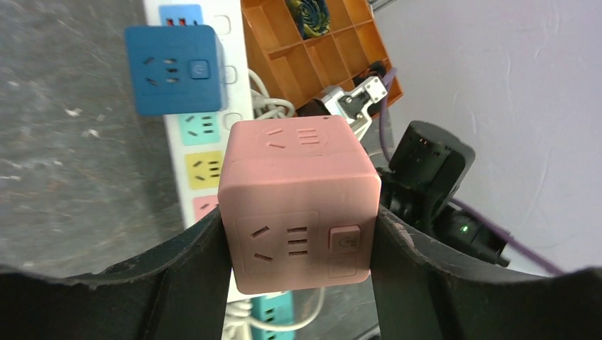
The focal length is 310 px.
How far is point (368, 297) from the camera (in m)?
0.559
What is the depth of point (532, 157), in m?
0.558
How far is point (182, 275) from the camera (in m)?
0.081
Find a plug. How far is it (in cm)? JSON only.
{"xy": [299, 189], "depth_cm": 11.0}
